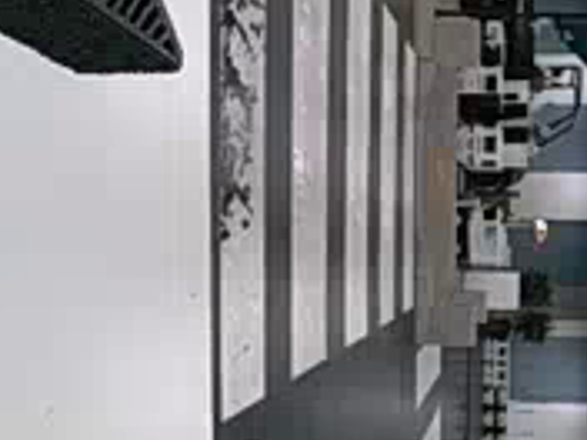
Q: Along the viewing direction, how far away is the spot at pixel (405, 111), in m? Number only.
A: 5.95
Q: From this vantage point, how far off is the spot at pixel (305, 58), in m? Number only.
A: 3.41
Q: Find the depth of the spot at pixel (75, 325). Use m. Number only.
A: 0.47
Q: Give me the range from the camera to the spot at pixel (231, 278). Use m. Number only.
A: 2.60
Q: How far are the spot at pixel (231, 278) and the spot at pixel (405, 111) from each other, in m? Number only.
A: 3.69
